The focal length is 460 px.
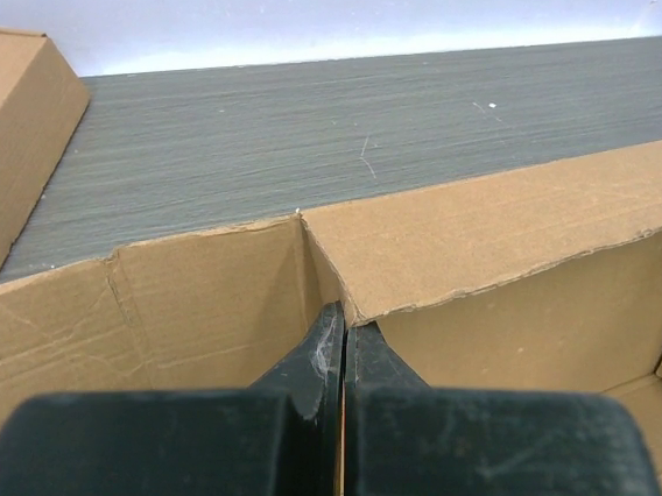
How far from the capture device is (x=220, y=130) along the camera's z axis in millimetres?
433

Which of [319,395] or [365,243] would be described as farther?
[365,243]

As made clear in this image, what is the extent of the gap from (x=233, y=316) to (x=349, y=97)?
0.361m

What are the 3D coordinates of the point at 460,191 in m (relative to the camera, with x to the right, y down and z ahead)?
(0.048, -0.021, 0.167)

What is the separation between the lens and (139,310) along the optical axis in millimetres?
161

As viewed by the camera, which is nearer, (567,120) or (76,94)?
(76,94)

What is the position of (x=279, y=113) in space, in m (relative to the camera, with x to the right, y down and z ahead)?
(-0.051, -0.132, 0.455)

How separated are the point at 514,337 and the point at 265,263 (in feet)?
0.420

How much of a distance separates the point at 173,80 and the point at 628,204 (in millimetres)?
440

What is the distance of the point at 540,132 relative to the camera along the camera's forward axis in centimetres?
47.1

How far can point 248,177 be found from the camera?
1.310ft

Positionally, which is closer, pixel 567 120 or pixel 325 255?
pixel 325 255

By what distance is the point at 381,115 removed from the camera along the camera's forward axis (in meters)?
0.466

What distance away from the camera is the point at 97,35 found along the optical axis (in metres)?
0.460

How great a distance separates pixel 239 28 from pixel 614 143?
0.415 meters

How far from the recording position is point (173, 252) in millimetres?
157

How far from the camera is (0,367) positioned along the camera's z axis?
0.146 m

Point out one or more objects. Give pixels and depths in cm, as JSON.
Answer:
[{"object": "box", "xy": [498, 229], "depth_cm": 14.7}]
